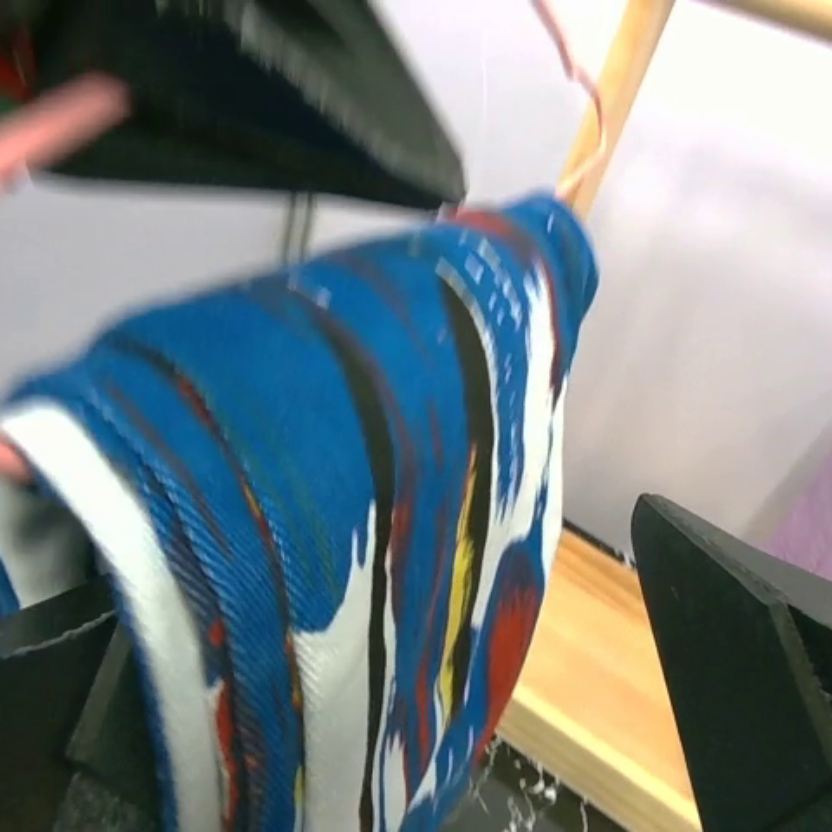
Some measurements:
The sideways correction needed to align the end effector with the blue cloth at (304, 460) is 22 mm left.
